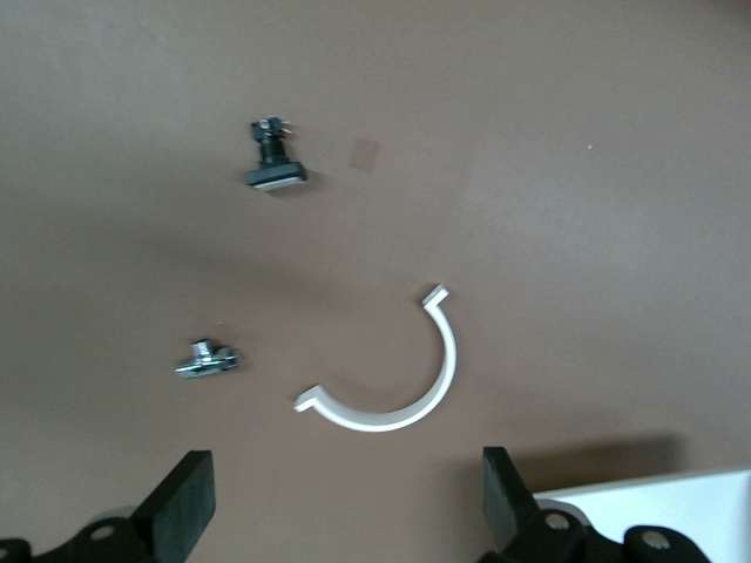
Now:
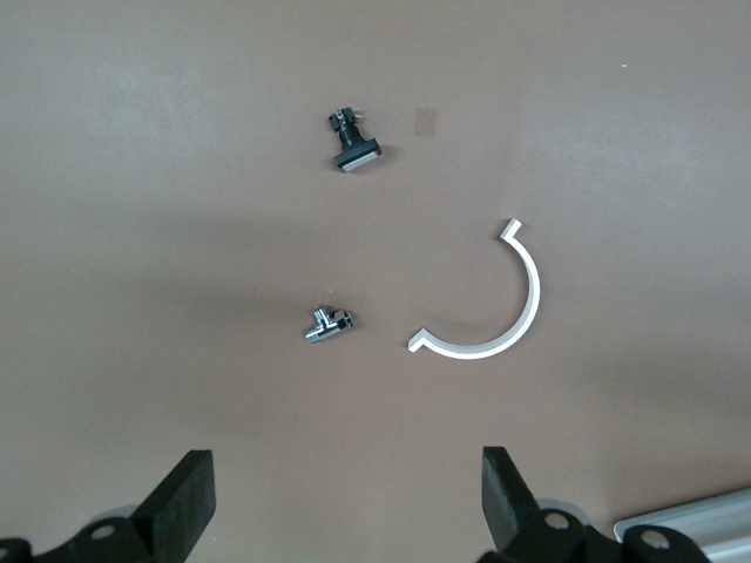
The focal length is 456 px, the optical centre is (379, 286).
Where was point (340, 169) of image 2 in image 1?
[253, 187]
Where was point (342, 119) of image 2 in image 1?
[267, 129]
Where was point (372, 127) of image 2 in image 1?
[301, 146]
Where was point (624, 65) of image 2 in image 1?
[590, 145]
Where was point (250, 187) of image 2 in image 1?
[143, 182]
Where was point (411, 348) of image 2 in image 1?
[298, 407]
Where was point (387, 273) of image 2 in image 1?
[288, 316]
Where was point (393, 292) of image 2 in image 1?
[291, 339]
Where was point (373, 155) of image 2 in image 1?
[295, 180]
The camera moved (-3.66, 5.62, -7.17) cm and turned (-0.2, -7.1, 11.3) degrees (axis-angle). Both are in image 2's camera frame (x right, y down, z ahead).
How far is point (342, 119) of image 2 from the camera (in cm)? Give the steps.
Match in image 1: (267, 129)
Lens distortion: small
With the camera's turn undone = (267, 129) rotated by (0.2, 7.1, -11.3) degrees = (297, 150)
Parallax in x = 297 - 342 = -45 px
Pixels from centre = 297 - 379 = -82 px
Depth = (focal length * move right - pixels from centre * move ahead) / parallax = (456 * (-3.66) - (-82) * (-7.17)) / (-45) = (-1668.96 - 587.94) / (-45) = -2256.9 / (-45) = 50.2 cm
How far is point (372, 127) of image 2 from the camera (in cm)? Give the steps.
Match in image 1: (301, 146)
Lens distortion: small
With the camera's turn undone = (301, 146) rotated by (0.2, 7.1, -11.3) degrees = (332, 159)
Parallax in x = 332 - 372 = -40 px
Pixels from centre = 332 - 379 = -47 px
Depth = (focal length * move right - pixels from centre * move ahead) / parallax = (456 * (-3.66) - (-47) * (-7.17)) / (-40) = (-1668.96 - 336.99) / (-40) = -2005.95 / (-40) = 50.1 cm
